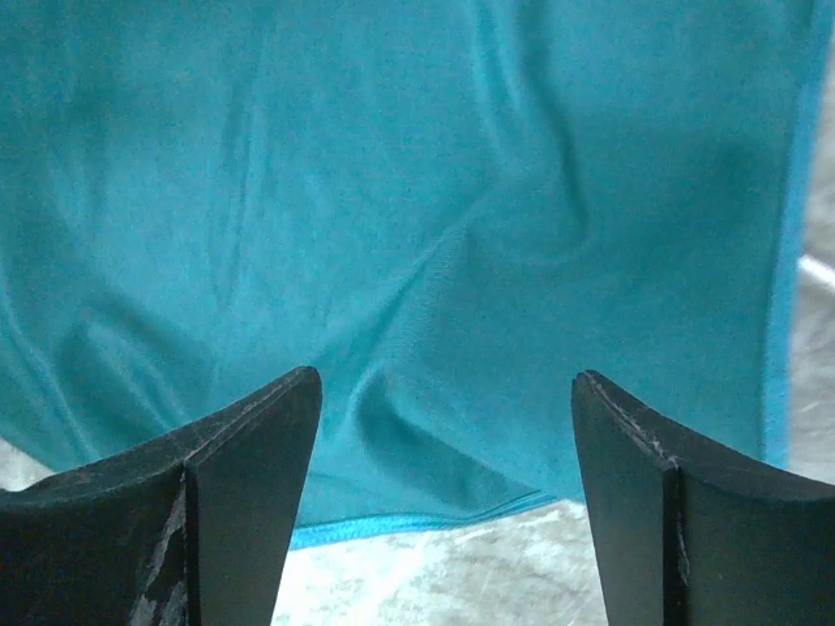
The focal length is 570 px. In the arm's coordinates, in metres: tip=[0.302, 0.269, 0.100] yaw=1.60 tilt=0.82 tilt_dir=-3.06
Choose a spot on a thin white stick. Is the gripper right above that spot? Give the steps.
Thin white stick: at (817, 270)
Where the gripper would land: (467, 342)
Error right in the image ≈ 0.147 m
Error up in the image ≈ 0.031 m
Image right, in the arm's axes = (cos(yaw), sin(yaw)) = (cos(1.60), sin(1.60)) = (-0.029, 1.000)
Image up, in the arm's axes = (-sin(yaw), cos(yaw)) = (-1.000, -0.029)
Move = error right × image right + error up × image up = 0.147 × (-0.029, 1.000) + 0.031 × (-1.000, -0.029) = (-0.035, 0.146) m
Target = tip + move = (0.302, 0.269) + (-0.035, 0.146) = (0.267, 0.415) m
Length of the move = √((-0.035)² + 0.146²) = 0.150 m
Lined up (within 0.02 m)? 0.150 ≥ 0.02, so no
